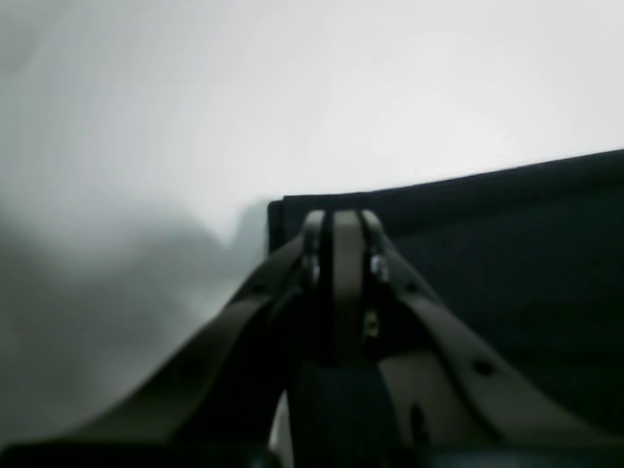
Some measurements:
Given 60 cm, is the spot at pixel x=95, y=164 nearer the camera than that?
Yes.
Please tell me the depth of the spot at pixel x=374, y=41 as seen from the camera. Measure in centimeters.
Roughly 22.0 cm.
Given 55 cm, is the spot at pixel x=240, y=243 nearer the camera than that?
Yes.
